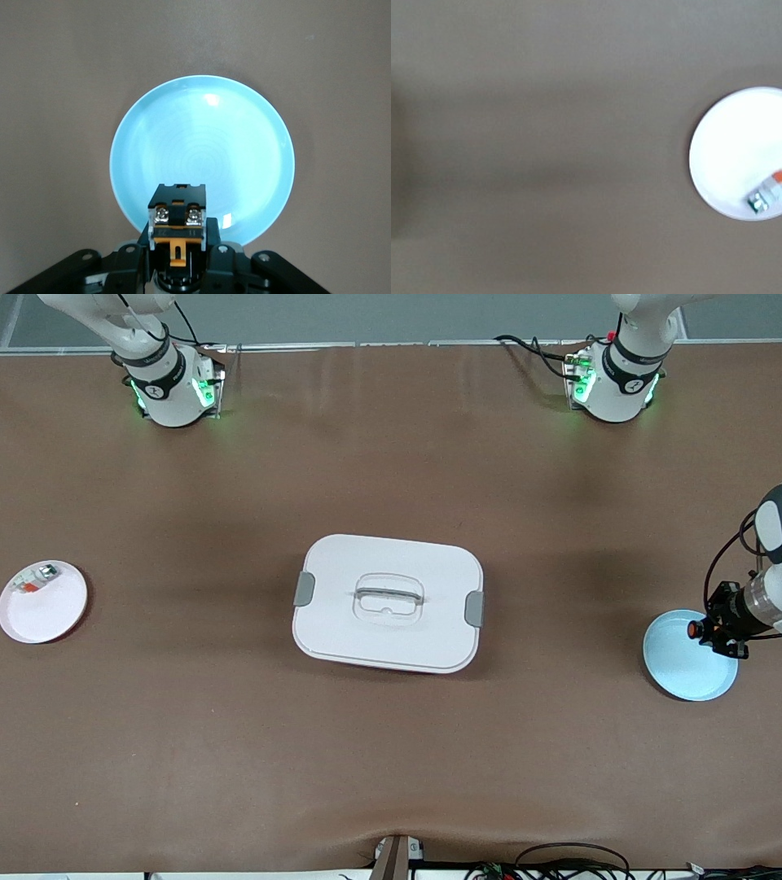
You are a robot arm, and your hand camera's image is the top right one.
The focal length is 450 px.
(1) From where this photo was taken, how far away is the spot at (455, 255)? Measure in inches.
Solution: 26.8
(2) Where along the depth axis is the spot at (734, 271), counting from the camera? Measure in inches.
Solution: 25.6
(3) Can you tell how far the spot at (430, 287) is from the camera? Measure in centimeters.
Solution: 69.8
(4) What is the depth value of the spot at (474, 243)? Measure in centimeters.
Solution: 67.4
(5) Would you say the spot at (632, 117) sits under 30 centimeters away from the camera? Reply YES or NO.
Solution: NO
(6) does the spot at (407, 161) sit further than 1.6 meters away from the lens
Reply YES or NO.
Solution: NO
